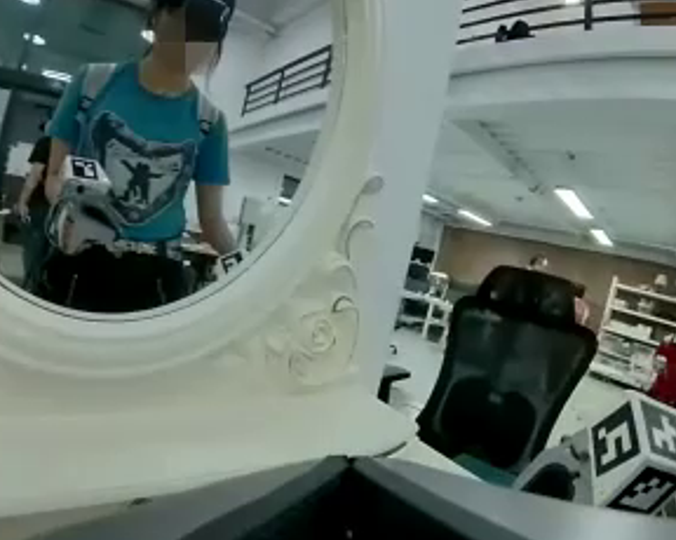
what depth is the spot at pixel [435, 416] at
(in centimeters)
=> about 119.7 cm
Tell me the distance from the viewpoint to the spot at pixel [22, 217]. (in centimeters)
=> about 26.2 cm
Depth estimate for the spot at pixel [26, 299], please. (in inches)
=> about 10.5 in
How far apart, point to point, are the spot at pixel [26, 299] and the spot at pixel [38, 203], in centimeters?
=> about 8.9 cm
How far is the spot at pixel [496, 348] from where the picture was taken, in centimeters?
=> about 115.2 cm
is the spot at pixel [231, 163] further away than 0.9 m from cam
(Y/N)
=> N
